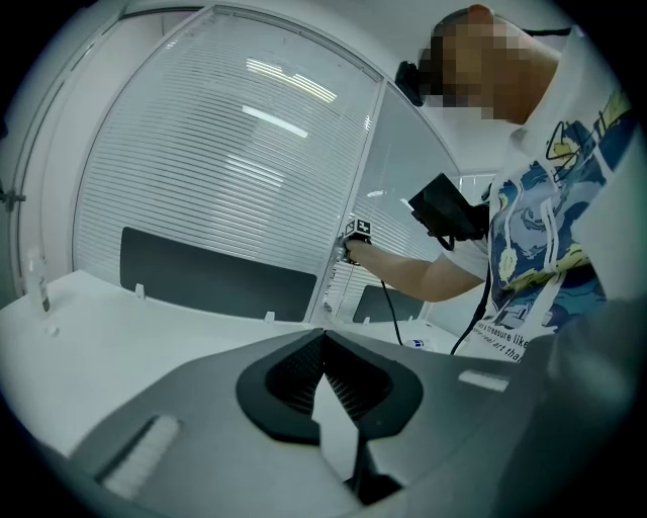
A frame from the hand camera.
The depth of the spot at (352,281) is 78.0 cm.
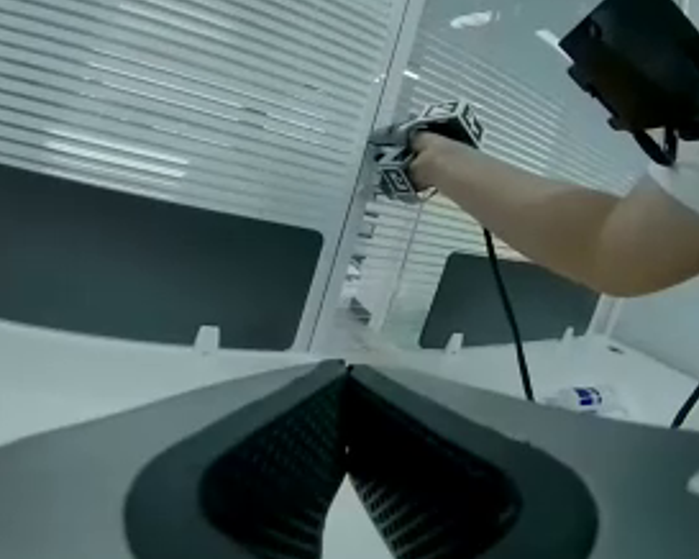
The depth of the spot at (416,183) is 53.1 cm.
